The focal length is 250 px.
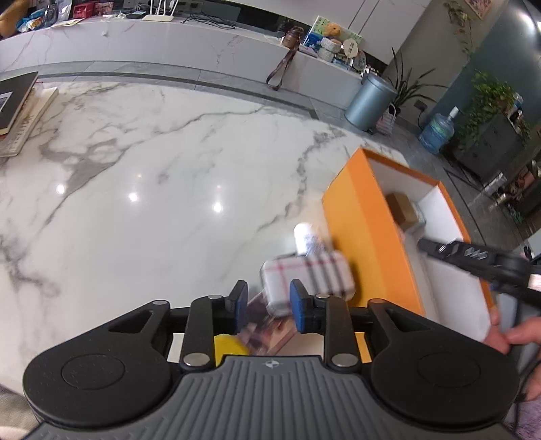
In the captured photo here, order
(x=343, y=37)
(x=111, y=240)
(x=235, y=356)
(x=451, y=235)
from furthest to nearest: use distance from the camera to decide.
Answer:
1. (x=343, y=37)
2. (x=451, y=235)
3. (x=111, y=240)
4. (x=235, y=356)

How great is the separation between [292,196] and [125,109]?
0.34 metres

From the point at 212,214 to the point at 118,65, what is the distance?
5.169 ft

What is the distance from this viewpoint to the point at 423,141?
6.976 ft

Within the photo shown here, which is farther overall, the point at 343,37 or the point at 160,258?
the point at 343,37

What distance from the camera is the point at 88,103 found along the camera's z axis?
1.123 ft

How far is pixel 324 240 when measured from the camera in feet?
1.17

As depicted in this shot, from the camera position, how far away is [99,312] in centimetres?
19.7

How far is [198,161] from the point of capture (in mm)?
356

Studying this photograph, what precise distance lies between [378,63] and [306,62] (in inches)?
28.28

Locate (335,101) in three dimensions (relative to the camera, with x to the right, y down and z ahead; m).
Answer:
(0.481, -0.929, 1.676)

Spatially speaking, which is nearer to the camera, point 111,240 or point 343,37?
point 111,240

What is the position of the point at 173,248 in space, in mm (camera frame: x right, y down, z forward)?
(-110, 25, 268)

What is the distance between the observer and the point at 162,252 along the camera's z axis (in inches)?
10.26

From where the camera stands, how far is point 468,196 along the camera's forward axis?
1.99 m

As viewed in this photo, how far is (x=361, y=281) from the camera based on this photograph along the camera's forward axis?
280 mm

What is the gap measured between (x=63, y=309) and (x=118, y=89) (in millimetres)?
435

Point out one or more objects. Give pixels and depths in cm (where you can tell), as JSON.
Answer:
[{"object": "marble table", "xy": [152, 190], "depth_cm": 30.0}, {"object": "water jug", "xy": [436, 132]}, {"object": "metal bin", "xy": [369, 102], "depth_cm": 148.6}, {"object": "plaid hard case", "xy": [314, 271], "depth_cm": 26.1}, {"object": "white bottle", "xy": [304, 237], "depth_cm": 31.0}, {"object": "orange box", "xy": [358, 217], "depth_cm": 30.5}]
